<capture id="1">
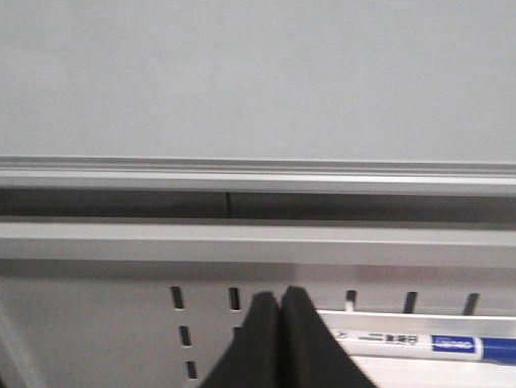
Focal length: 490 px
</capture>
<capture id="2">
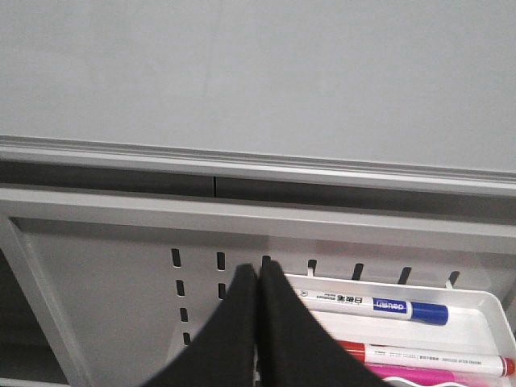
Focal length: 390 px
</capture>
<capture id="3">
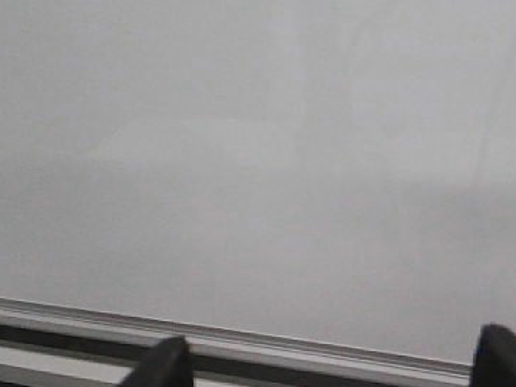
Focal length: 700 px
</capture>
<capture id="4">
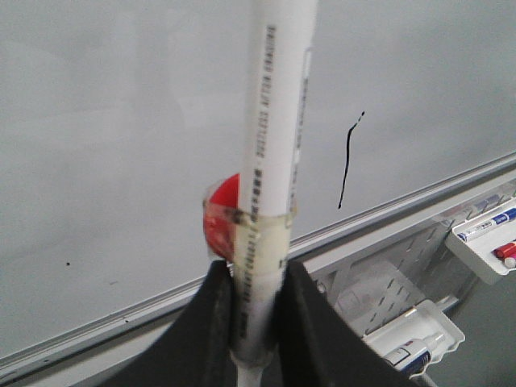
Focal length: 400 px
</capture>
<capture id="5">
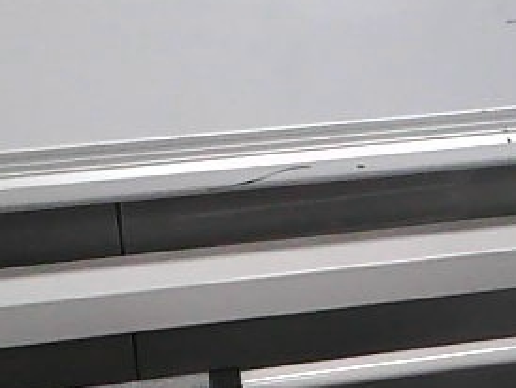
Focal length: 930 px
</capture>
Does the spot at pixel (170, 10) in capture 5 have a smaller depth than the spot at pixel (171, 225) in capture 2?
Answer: Yes.
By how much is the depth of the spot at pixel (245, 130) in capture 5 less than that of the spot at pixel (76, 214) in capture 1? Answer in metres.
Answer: 0.050 m.
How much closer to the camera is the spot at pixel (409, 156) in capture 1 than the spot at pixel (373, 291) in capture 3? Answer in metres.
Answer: 0.097 m.
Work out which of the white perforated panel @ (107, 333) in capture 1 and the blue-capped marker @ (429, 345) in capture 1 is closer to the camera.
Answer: The blue-capped marker.
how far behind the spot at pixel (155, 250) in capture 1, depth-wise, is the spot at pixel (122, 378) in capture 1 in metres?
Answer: 0.108 m.
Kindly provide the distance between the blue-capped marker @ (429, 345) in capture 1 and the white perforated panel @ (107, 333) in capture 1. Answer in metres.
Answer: 0.246 m.
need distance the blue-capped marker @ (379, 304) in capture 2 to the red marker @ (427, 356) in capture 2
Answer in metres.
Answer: 0.053 m.
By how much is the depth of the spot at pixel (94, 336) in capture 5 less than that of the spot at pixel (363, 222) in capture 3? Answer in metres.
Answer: 0.047 m.
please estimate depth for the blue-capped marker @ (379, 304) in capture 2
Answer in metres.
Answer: 0.340 m.
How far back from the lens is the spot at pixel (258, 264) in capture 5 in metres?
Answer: 0.299 m.
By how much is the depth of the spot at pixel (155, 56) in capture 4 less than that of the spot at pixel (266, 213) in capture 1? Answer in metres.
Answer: 0.143 m.
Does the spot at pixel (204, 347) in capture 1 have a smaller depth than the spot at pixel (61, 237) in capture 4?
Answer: No.
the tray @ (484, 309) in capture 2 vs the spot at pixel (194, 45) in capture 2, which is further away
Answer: The tray @ (484, 309) in capture 2.
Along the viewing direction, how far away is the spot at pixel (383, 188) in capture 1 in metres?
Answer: 0.272 m.
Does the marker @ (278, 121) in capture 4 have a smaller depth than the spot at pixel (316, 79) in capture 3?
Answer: Yes.
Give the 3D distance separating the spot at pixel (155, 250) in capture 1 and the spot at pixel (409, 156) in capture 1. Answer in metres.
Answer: 0.171 m.
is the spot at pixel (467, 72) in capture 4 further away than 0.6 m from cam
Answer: No.
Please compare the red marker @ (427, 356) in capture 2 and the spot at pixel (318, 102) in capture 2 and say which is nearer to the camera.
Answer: The spot at pixel (318, 102) in capture 2.
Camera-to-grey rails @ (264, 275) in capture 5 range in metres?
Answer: 0.297 m.
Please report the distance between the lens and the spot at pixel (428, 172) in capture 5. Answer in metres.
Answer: 0.290 m.
